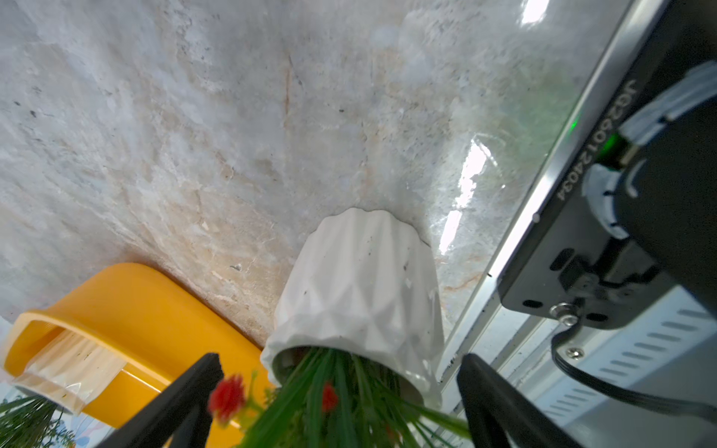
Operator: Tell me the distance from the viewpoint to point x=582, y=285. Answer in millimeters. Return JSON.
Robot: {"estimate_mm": 144}
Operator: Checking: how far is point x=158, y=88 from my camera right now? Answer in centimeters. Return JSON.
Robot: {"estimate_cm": 16.4}
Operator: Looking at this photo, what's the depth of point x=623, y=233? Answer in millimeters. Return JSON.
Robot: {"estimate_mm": 123}
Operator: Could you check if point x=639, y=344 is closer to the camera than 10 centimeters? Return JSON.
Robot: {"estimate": false}
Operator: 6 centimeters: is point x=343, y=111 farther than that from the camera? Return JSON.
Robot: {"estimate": true}
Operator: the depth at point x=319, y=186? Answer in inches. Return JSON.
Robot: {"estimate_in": 6.8}
